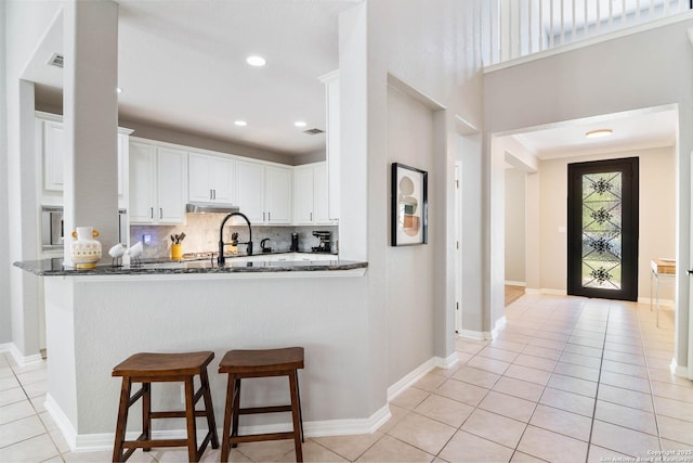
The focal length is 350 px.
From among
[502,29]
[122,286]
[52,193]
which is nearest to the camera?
[122,286]

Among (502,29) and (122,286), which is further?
(502,29)

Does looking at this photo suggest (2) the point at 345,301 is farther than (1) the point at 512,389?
No

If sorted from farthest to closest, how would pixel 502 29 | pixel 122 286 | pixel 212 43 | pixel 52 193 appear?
pixel 502 29, pixel 52 193, pixel 212 43, pixel 122 286

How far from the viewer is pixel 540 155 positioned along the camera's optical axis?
21.0 feet

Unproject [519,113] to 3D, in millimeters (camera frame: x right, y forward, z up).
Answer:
(1903, 3822, 1301)

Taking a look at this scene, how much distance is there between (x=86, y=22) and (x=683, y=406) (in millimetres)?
4621

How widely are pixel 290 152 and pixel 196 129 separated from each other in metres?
1.86

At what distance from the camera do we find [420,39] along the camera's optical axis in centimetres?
284

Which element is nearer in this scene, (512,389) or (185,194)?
(512,389)

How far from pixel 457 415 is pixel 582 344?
2309mm

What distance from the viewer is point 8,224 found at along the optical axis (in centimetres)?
350

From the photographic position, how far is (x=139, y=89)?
3492mm

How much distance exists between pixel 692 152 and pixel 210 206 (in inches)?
208

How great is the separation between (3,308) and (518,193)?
8.16 m

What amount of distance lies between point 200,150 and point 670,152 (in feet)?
23.9

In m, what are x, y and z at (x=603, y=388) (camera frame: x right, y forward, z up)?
(2.04, 2.75, -1.24)

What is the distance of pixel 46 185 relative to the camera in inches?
134

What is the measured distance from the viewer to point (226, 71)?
3141mm

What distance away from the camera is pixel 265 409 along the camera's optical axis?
201 cm

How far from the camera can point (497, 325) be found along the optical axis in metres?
4.34

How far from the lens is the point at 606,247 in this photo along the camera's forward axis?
6.08 metres

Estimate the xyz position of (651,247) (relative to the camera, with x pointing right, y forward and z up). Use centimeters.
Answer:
(499, 568, -27)
